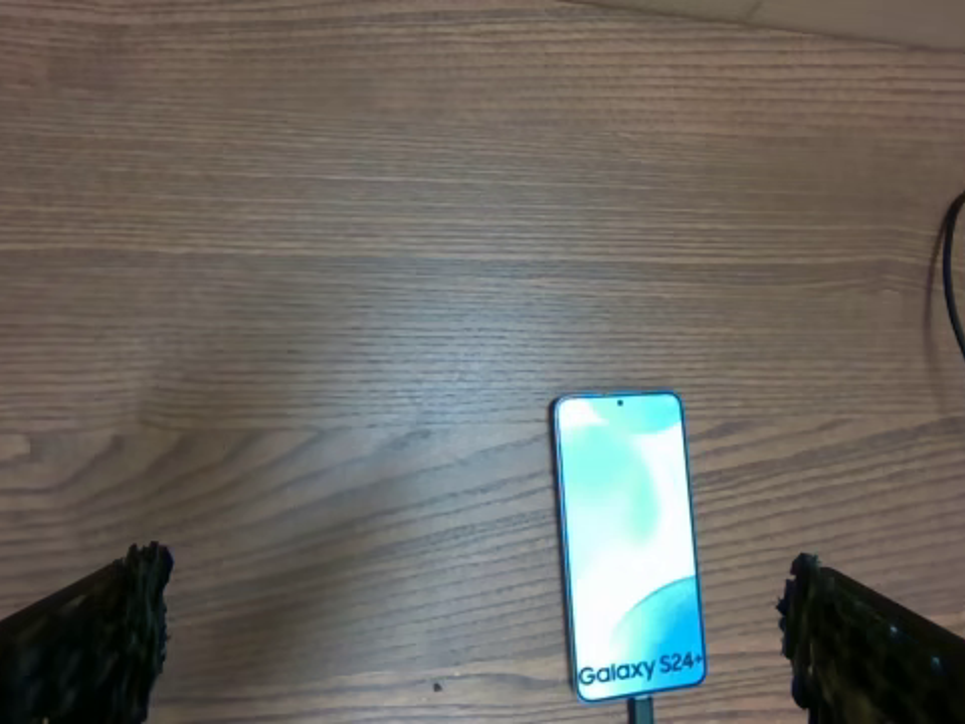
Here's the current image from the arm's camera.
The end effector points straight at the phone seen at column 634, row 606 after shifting 0.081 m to the right and 0.194 m down.
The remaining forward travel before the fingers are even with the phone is 0.182 m.
